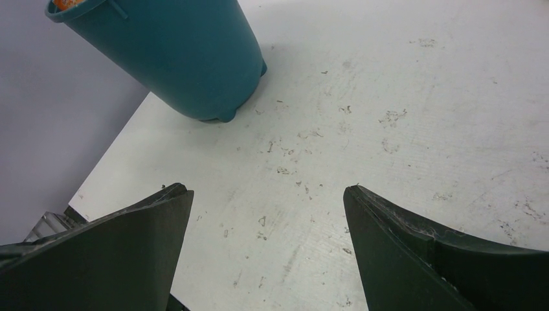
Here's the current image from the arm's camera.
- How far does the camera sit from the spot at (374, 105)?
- ~0.409 m
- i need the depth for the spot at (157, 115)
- ~0.640 m
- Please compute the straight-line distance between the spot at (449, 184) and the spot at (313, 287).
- ~0.195 m
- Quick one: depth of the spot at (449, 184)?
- ~0.315 m
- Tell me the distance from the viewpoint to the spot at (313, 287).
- ~0.321 m
